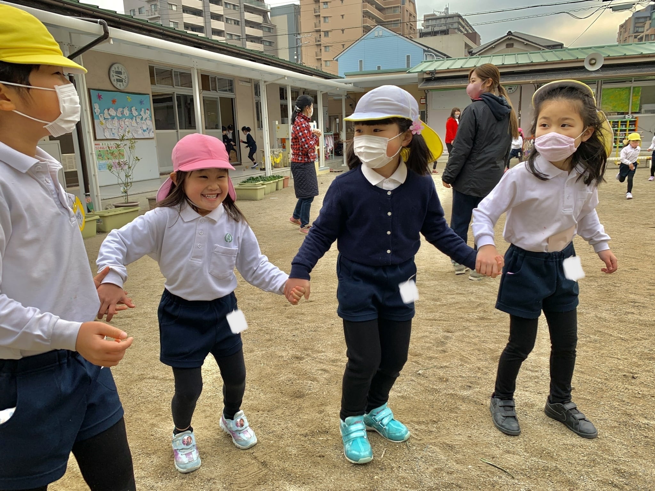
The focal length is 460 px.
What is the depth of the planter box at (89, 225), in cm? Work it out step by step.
Edge pixels: (89, 215), (85, 239)
Actual size ≈ 36.7 cm
Apparent size = √((89 - 85)² + (239 - 215)²) = 24 px
Distance = focal length · actual size / apparent size = 460 · 36.7 / 24 = 703.4 cm
